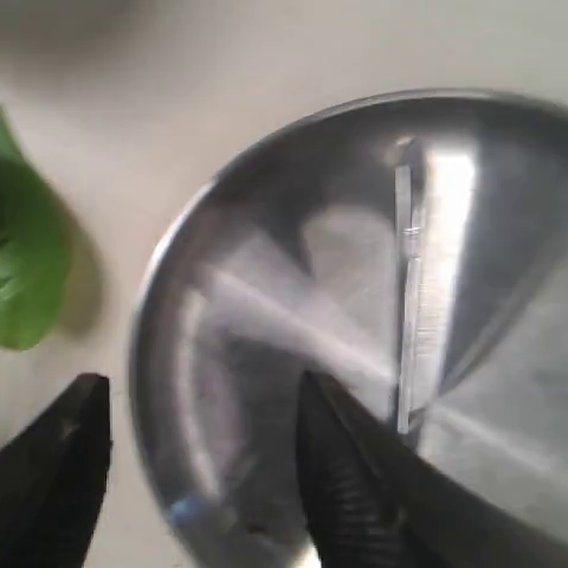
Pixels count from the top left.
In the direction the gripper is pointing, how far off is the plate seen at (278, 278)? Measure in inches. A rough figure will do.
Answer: Roughly 5 in.
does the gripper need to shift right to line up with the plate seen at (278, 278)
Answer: Yes
